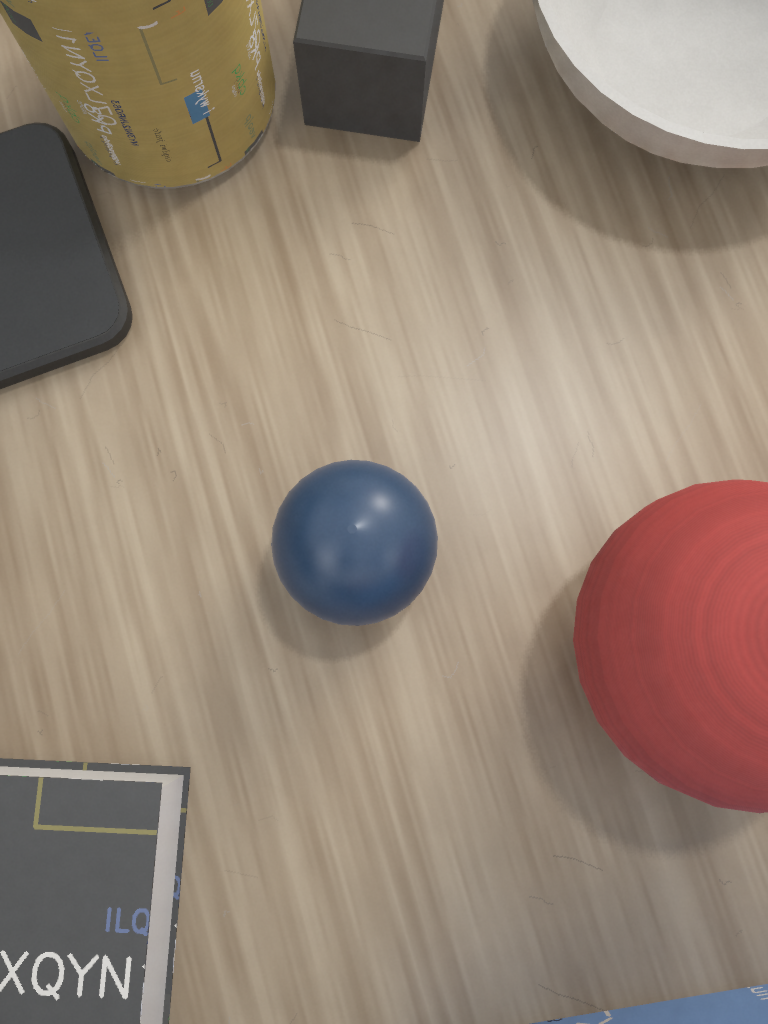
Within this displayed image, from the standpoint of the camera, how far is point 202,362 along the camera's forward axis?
0.245 meters

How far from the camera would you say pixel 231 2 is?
0.663 ft

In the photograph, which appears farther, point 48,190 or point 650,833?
point 48,190

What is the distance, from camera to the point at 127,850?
0.191 meters

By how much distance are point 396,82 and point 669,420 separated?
12.4 cm

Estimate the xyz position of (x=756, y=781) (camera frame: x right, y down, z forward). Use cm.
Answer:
(7.6, 5.5, 16.8)

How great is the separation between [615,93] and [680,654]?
0.489ft

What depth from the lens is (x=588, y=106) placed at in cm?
23.2

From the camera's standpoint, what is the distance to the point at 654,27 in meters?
0.261

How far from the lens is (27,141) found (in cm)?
24.8

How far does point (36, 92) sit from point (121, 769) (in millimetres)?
209

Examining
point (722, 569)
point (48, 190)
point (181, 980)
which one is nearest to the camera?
point (722, 569)

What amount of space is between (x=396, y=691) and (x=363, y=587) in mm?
46

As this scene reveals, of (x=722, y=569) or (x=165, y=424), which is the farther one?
(x=165, y=424)

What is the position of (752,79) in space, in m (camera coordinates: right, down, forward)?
(0.115, -0.135, 0.258)

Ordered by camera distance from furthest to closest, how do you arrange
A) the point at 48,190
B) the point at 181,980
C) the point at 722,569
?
the point at 48,190 > the point at 181,980 > the point at 722,569

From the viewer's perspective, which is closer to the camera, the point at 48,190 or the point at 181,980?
the point at 181,980

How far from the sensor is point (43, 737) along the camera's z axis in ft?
0.738

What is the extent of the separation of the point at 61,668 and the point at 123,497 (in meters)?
0.050

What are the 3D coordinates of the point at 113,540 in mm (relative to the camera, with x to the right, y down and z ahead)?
(-77, 8, 235)

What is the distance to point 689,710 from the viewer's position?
6.57 inches

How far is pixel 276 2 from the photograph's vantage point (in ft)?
0.876
